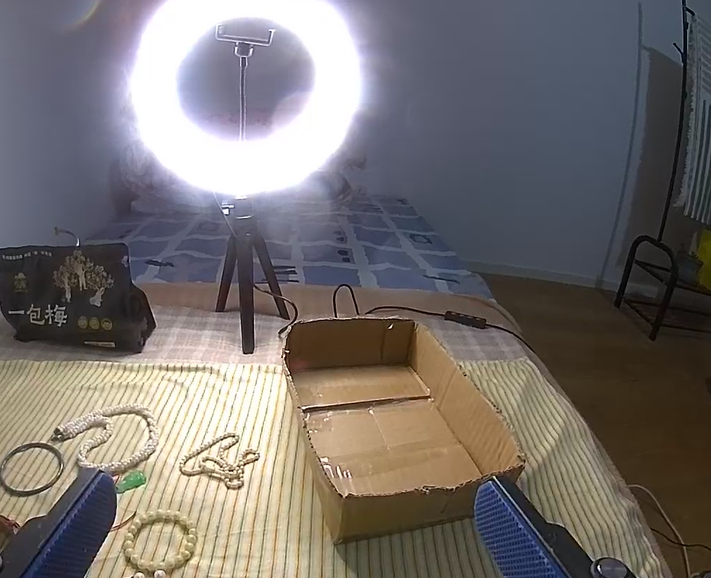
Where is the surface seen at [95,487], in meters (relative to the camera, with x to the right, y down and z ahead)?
(-0.061, 0.046, 0.082)

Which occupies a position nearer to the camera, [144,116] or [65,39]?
[144,116]

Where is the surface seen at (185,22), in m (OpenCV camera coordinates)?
(-0.181, -0.319, 0.409)

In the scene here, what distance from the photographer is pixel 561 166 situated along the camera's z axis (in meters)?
1.842

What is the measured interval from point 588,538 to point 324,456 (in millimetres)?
268

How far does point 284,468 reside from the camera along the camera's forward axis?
0.363 meters

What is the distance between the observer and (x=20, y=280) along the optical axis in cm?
47.3

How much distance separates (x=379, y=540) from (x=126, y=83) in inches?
58.15

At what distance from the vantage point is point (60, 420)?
1.213 feet

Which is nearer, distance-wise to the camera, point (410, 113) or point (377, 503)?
point (377, 503)

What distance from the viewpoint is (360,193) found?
1.722 m

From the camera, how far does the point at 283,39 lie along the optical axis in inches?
17.72

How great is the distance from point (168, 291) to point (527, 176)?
1.697 meters

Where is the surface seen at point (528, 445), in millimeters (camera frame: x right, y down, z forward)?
(192, 161, 420)

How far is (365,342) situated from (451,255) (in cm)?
64.7

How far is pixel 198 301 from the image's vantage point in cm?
66.4

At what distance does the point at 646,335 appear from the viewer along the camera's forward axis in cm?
160.4

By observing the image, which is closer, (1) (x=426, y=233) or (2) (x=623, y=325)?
(1) (x=426, y=233)

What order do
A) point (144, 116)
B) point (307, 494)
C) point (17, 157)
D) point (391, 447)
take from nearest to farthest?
point (307, 494) < point (391, 447) < point (144, 116) < point (17, 157)

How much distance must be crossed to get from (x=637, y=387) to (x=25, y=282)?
5.376 feet

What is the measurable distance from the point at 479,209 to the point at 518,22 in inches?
35.79

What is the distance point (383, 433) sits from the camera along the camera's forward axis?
1.374 ft

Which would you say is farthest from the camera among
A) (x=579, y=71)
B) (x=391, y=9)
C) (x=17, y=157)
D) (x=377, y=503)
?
(x=579, y=71)
